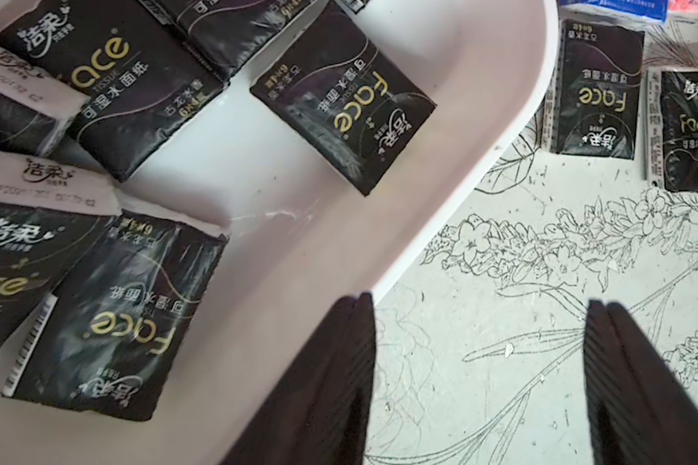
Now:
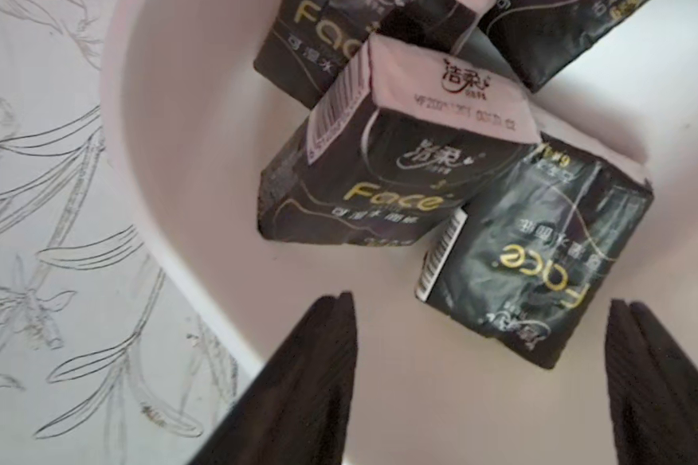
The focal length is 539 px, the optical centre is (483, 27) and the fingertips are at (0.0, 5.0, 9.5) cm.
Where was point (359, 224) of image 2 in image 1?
out of view
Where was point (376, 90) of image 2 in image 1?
out of view
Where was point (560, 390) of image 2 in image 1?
[159, 437]
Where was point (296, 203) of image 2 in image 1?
out of view
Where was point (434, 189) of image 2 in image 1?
[16, 269]
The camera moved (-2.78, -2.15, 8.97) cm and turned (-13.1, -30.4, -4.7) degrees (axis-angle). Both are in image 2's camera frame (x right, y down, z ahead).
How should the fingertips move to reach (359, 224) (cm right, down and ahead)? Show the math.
Same point in image 1: out of view, so can't triangulate
Estimated depth: about 14.0 cm
Right of the camera: about -3.2 cm
Down from the camera: about 4.8 cm
Offset = (right, down, depth) - fingertips = (-3.2, 4.8, 14.0) - (0.0, 5.0, 9.5) = (-3.2, -0.2, 4.5) cm
Between the fingers? no
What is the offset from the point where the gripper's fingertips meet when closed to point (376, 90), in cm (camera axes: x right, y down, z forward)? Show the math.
Same point in image 1: out of view, so can't triangulate
Estimated depth: about 11.0 cm
Right of the camera = (x - centre x) * depth / focal length = (376 - 483) * 11.0 / 539 = -2.2 cm
Down from the camera = (y - centre y) * depth / focal length = (90 - 27) * 11.0 / 539 = 1.3 cm
Offset = (right, down, depth) - fingertips = (-2.2, 1.3, 11.0) - (0.0, 5.0, 9.5) = (-2.2, -3.7, 1.5) cm
Between the fingers? no
